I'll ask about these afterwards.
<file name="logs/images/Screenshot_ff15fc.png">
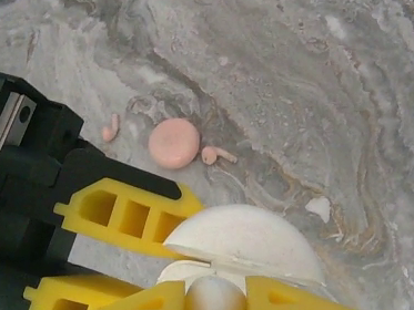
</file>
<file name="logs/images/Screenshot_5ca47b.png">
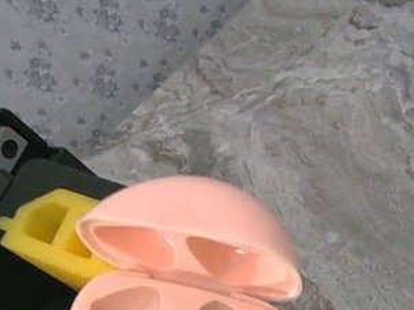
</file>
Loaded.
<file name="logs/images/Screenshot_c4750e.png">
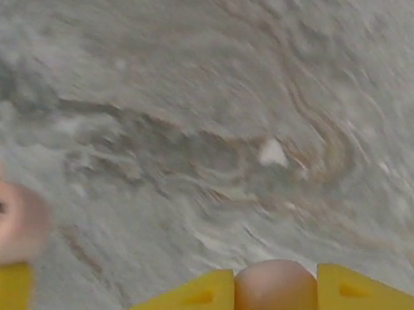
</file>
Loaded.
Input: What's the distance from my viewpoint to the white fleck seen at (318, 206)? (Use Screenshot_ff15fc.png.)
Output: Around 14.0 inches
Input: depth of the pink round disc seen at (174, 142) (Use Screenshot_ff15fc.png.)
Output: Around 15.8 inches
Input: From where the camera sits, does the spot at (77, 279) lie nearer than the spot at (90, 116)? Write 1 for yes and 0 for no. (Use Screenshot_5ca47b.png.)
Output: 1
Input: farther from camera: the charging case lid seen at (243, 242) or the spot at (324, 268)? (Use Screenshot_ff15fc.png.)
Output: The spot at (324, 268)
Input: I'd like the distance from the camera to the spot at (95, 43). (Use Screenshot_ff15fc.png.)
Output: Around 20.0 inches
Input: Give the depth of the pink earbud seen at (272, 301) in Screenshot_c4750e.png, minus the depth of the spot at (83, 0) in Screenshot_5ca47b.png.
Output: -23.3 inches
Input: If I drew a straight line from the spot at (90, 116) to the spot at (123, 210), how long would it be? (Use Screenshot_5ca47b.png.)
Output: Around 25.6 inches
